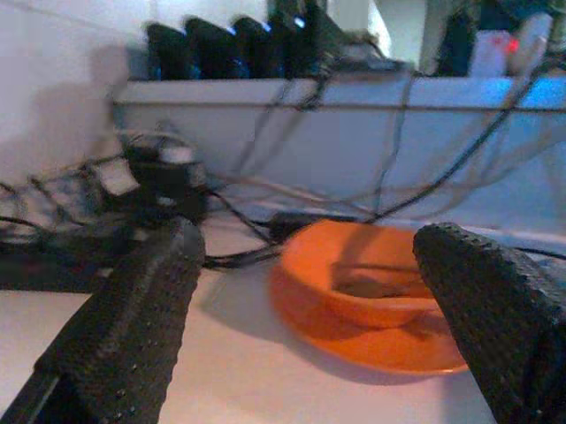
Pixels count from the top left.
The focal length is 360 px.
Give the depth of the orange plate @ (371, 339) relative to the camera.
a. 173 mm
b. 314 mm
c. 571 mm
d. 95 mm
b
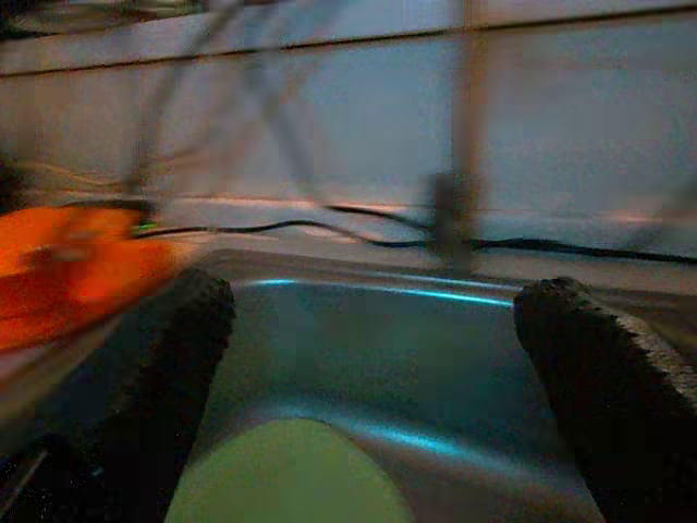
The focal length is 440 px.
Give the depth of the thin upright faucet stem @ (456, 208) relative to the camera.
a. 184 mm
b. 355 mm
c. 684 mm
b
